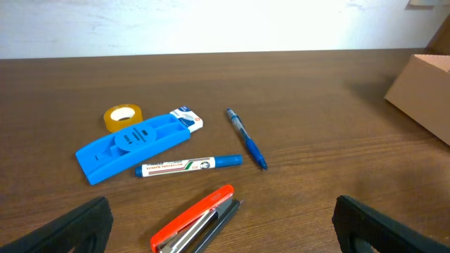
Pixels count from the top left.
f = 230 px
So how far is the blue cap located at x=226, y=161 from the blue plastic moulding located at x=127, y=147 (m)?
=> ~0.129 meters
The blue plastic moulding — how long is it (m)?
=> ~0.171 meters
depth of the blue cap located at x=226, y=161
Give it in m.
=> ~0.310 meters
